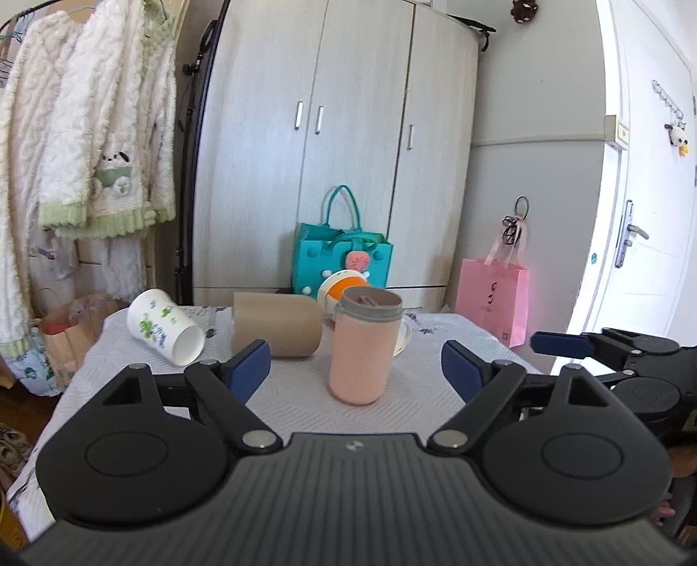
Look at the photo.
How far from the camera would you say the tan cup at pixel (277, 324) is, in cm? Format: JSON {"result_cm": 35.0}
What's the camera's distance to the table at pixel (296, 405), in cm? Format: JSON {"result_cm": 29.9}
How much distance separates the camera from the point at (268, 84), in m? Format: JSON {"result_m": 0.905}
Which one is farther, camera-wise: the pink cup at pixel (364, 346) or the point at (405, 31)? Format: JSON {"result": "point at (405, 31)"}
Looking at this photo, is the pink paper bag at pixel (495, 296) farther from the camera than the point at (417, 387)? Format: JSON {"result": true}
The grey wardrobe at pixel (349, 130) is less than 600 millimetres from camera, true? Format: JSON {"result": false}
